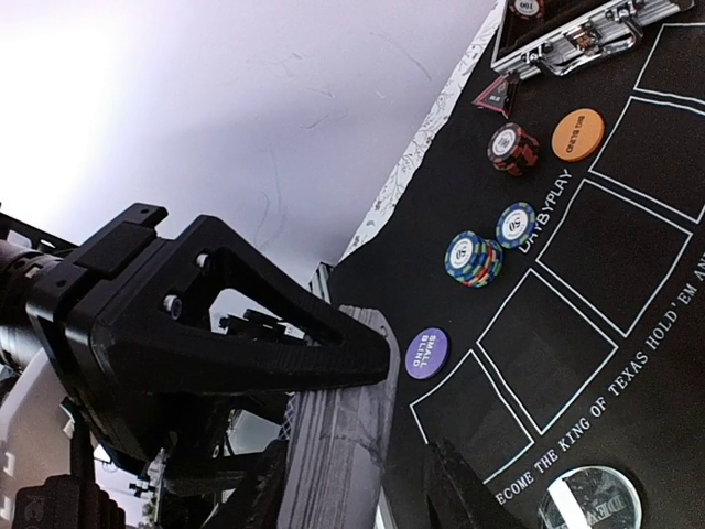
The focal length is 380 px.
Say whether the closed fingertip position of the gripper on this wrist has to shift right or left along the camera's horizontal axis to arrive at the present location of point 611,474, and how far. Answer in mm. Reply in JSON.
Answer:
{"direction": "right", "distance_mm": 131}

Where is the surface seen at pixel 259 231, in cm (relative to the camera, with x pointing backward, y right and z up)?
(-62.8, -16.2, 5.1)

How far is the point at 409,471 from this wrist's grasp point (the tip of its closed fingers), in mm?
196

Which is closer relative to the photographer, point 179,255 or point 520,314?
point 179,255

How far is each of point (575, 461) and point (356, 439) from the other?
156 mm

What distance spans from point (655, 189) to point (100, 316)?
0.889 feet

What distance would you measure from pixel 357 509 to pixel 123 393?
72mm

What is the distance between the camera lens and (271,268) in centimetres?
12.1

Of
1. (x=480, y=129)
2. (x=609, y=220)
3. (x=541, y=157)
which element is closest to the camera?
(x=609, y=220)

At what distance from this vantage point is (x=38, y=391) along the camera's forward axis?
8.0 cm

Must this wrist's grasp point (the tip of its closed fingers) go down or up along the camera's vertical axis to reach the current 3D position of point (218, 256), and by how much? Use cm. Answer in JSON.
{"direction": "up", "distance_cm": 5.4}

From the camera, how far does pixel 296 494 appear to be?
0.077 metres

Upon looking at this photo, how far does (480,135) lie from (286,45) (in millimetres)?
321

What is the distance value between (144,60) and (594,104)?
575 millimetres

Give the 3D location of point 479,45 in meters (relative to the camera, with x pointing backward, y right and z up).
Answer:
(-0.437, 0.173, 0.297)

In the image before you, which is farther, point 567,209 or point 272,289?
point 567,209

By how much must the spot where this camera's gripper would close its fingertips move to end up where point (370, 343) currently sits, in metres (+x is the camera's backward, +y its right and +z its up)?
(-0.017, 0.004, 0.028)

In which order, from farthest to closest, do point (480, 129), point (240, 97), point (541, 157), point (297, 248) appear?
point (297, 248)
point (240, 97)
point (480, 129)
point (541, 157)

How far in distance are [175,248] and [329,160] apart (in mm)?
508

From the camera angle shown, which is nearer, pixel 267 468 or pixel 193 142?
pixel 267 468

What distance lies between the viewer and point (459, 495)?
0.218ft

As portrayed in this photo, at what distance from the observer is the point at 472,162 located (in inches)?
14.28

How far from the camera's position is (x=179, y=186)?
564mm

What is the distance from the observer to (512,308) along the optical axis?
255 mm

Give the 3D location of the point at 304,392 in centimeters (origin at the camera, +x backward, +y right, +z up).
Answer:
(-10.1, -1.4, -3.7)

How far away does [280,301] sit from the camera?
11.6 centimetres

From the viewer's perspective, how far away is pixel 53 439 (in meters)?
0.085
